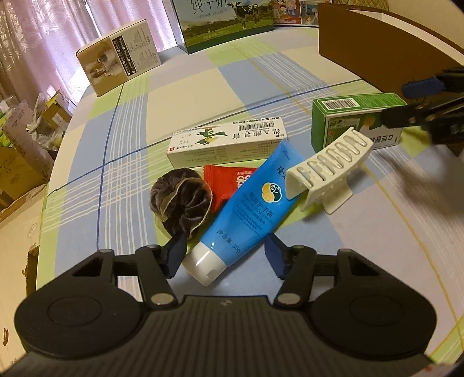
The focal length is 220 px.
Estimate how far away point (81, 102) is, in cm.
44.8
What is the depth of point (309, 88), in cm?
29.1
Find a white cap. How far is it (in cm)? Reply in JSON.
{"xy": [202, 263], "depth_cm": 13.9}
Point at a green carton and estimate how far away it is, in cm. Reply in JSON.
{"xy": [334, 114], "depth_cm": 16.6}
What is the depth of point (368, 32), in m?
0.22
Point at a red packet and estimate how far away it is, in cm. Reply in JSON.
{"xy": [224, 179], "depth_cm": 18.6}
